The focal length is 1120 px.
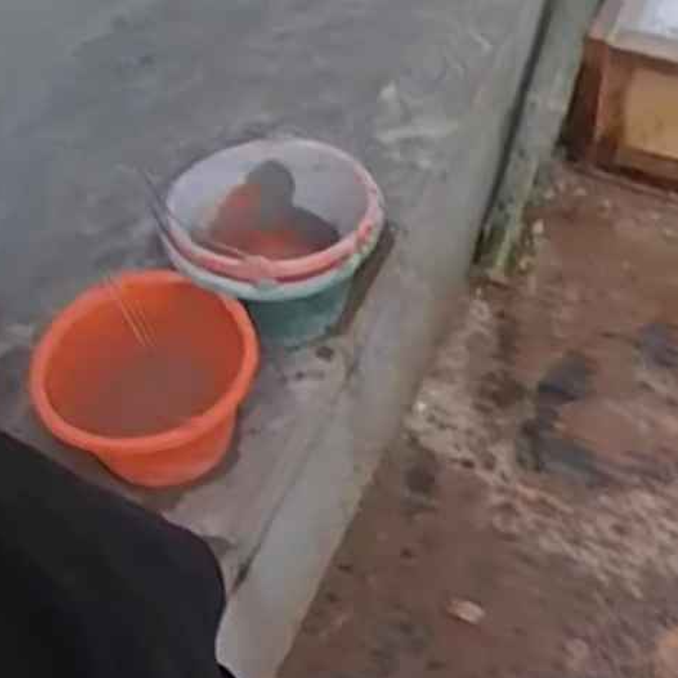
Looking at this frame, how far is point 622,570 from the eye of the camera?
1.81 meters

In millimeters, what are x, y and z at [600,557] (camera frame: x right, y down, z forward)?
(426, 355, 1819)

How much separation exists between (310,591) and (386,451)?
307mm

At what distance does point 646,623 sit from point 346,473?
0.54 metres

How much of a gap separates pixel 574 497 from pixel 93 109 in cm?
101.2

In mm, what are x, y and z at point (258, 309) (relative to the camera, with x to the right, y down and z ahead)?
(-102, -38, 1435)

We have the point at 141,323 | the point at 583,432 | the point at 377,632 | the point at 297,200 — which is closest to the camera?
the point at 141,323

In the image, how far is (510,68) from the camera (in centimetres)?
199.6

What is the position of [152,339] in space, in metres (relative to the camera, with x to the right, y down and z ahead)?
(-0.214, 0.001, 1.306)

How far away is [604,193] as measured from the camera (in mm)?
2359

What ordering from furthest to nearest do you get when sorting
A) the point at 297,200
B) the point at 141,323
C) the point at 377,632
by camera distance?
the point at 377,632, the point at 297,200, the point at 141,323

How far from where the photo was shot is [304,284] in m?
1.35

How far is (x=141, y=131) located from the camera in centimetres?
171.7

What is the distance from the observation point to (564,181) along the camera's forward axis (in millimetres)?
2401

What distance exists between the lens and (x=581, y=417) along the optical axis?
200.7 cm

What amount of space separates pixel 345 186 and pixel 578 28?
2.933 ft

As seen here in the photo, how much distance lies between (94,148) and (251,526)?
0.66m

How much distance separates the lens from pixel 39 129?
5.682 feet

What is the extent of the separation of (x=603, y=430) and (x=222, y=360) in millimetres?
934

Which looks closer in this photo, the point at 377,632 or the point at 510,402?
the point at 377,632

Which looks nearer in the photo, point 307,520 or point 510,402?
point 307,520

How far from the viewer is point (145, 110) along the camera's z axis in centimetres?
176.3
